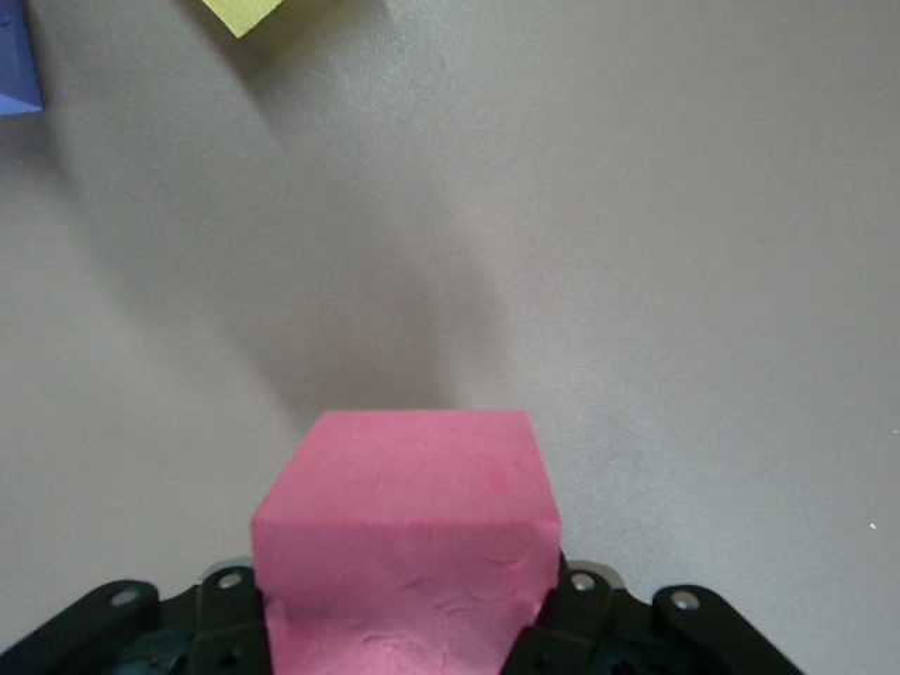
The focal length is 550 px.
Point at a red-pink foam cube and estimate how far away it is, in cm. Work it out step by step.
Position in the image: (404, 533)
Edges: (253, 542), (558, 542)
Size in the image = 558 - 253 = 305 px
Actual size ≈ 5.9 cm
Distance = focal length × actual size / size in the image = 550 × 5.9 / 305 = 10.6 cm
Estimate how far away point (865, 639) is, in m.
0.244
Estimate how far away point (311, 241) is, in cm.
21.7
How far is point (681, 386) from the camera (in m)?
0.227
